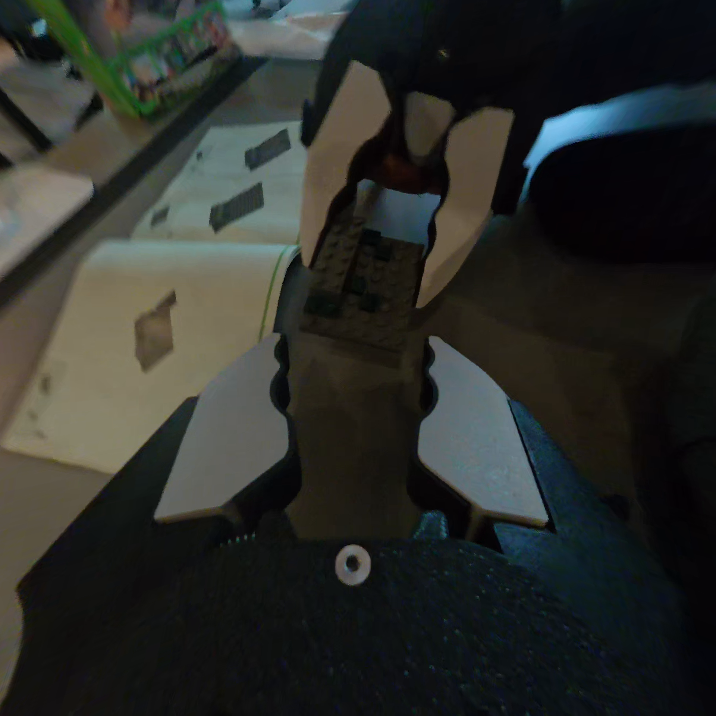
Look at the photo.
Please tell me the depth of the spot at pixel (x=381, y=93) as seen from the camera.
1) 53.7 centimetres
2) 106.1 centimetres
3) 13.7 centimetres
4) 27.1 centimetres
3)
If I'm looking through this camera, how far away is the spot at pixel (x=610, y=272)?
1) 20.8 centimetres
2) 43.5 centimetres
1)
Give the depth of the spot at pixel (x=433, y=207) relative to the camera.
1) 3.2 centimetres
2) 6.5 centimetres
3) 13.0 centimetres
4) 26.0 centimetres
4)
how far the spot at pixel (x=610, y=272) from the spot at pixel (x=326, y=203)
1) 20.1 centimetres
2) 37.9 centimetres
1)
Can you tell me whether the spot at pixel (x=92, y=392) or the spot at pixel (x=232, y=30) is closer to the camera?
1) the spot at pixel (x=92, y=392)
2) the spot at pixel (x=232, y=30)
1)
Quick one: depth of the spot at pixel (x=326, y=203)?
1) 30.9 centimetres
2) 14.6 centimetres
2)
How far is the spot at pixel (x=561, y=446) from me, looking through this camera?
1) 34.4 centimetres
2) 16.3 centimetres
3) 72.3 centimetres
2)
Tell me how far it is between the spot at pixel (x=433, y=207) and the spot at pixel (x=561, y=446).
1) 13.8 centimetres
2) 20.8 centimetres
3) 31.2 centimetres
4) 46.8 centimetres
2)
